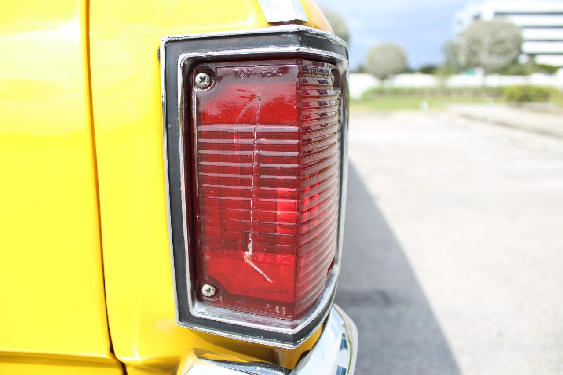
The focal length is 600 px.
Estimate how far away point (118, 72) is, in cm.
52.5
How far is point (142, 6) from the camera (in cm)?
52.5
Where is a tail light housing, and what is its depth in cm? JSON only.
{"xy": [255, 179], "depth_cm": 52.7}
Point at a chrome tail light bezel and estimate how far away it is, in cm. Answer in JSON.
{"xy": [175, 172], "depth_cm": 52.6}
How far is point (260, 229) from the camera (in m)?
0.528
